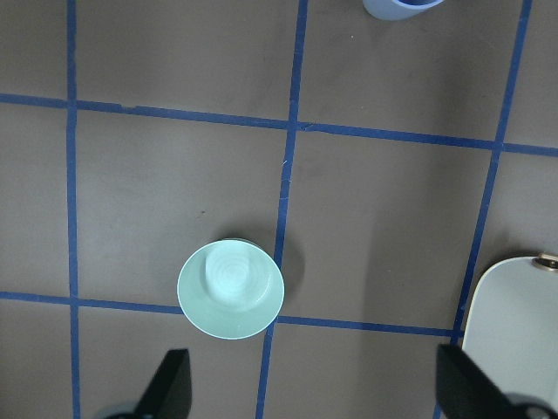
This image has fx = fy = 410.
Measured left/right from the fingertips, the mint-green bowl at pixel (x=229, y=288) sits 0.076 m left.
